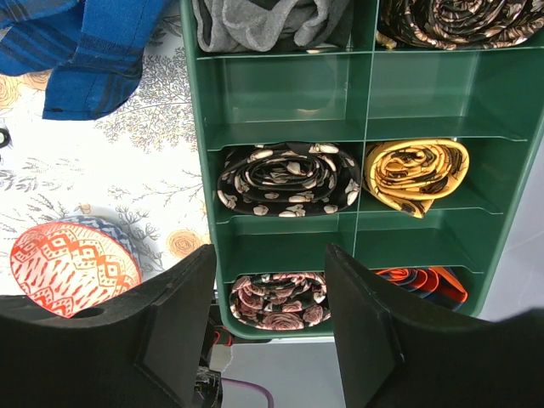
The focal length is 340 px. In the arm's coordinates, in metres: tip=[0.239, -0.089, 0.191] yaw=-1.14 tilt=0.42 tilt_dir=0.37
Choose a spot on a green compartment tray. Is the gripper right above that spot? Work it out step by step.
Green compartment tray: pixel (361, 93)
Spot straight below the gripper: (267, 160)
Offset right in the image ≈ 0.069 m
Offset up in the image ≈ 0.051 m
Image right, in the arm's axes = (cos(yaw), sin(yaw)) = (cos(-1.14), sin(-1.14)) = (0.418, -0.909)
Image up, in the arm's axes = (-sin(yaw), cos(yaw)) = (0.909, 0.418)
Move = offset right × image right + offset up × image up = 0.069 × (0.418, -0.909) + 0.051 × (0.909, 0.418) = (0.075, -0.041) m
Target = tip + move = (0.239, -0.089) + (0.075, -0.041) = (0.314, -0.130) m
Length of the move = √(0.075² + (-0.041)²) = 0.085 m
Lined up (within 0.02 m)? 0.085 ≥ 0.02, so no
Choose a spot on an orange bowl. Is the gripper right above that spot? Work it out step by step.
Orange bowl: pixel (70, 268)
Spot straight below the gripper: (267, 160)
Offset right in the image ≈ -0.189 m
Offset up in the image ≈ -0.108 m
Image right, in the arm's axes = (cos(yaw), sin(yaw)) = (cos(-1.14), sin(-1.14)) = (0.418, -0.909)
Image up, in the arm's axes = (-sin(yaw), cos(yaw)) = (0.909, 0.418)
Move = offset right × image right + offset up × image up = -0.189 × (0.418, -0.909) + (-0.108) × (0.909, 0.418) = (-0.177, 0.127) m
Target = tip + move = (0.239, -0.089) + (-0.177, 0.127) = (0.062, 0.038) m
Length of the move = √((-0.177)² + 0.127²) = 0.218 m
Lined up (within 0.02 m)? 0.218 ≥ 0.02, so no
